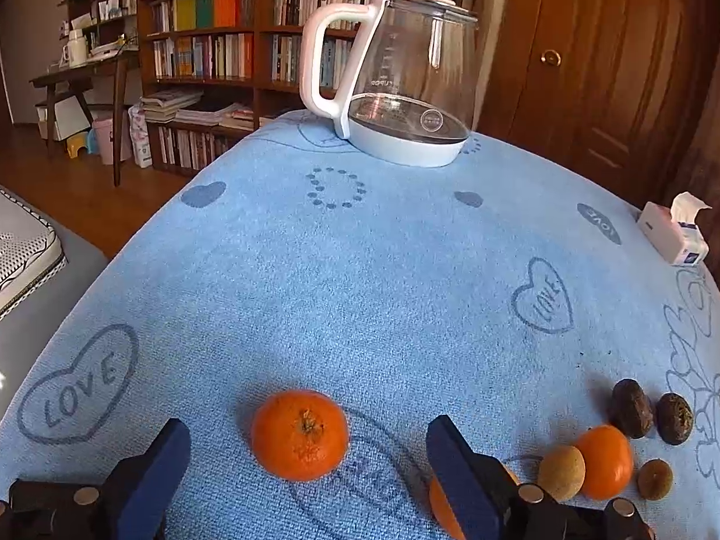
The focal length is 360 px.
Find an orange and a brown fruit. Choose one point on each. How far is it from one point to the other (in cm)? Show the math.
Orange: at (300, 435), depth ≈ 12.7 cm
Brown fruit: at (562, 471), depth ≈ 12.6 cm
Gap across the image ≈ 12.5 cm
Depth gap = 12.7 − 12.6 = 0.1 cm
Distance = √(gap across the image² + depth gap²) = √(12.5² + 0.1²) = 12.5 cm
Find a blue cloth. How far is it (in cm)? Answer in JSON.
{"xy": [370, 289], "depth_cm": 21.3}
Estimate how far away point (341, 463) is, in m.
0.15
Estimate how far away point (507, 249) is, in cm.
25.5
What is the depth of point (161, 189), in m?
1.71
